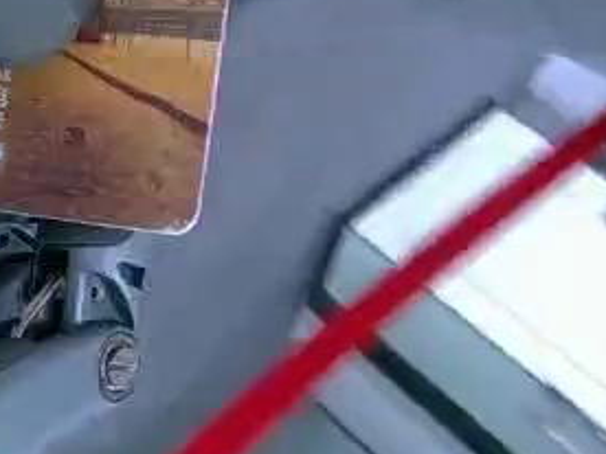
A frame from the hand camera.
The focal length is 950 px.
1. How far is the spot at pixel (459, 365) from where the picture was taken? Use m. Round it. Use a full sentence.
The z-distance from the camera to the spot at pixel (459, 365) is 3.5m.
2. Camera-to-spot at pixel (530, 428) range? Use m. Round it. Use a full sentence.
From the lens, the spot at pixel (530, 428) is about 3.4m away.
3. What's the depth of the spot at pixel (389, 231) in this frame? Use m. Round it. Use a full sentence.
Along the camera's viewing axis, the spot at pixel (389, 231) is 3.6m out.
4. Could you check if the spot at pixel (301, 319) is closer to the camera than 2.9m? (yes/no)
no
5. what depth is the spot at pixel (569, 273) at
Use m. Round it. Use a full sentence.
From where the picture was taken, the spot at pixel (569, 273) is about 3.5m away.
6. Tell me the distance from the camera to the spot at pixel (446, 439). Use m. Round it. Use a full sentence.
Relative to the camera, the spot at pixel (446, 439) sits at a depth of 3.7m.
